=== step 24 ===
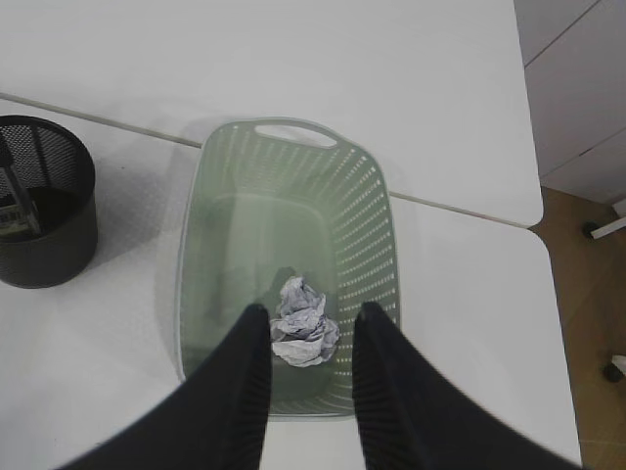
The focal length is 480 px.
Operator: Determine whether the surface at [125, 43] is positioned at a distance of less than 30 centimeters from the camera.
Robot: No
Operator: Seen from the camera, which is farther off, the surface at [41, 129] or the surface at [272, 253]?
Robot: The surface at [272, 253]
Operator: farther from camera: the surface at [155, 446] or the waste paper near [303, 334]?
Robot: The waste paper near [303, 334]
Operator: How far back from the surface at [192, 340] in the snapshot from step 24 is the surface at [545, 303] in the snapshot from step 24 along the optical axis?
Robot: 14.3 centimeters
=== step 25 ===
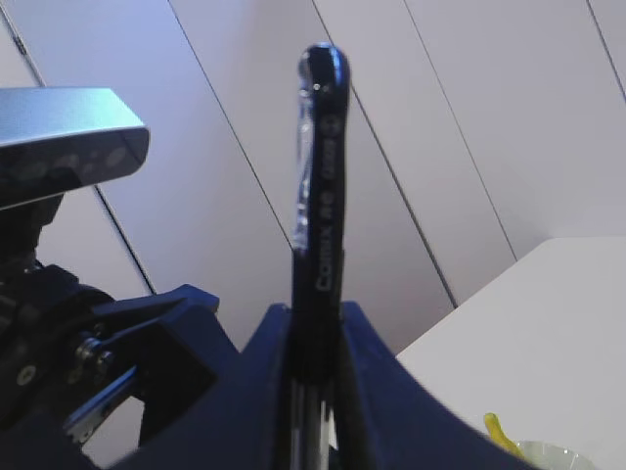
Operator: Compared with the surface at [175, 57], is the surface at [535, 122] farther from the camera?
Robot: No
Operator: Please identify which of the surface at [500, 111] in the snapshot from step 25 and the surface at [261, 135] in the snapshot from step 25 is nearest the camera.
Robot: The surface at [500, 111] in the snapshot from step 25
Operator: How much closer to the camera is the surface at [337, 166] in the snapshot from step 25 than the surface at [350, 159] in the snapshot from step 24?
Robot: 31.1 centimeters
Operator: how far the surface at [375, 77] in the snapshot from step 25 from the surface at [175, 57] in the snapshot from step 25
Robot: 59.0 centimeters
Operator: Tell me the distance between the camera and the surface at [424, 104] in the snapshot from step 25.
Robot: 136.9 centimeters
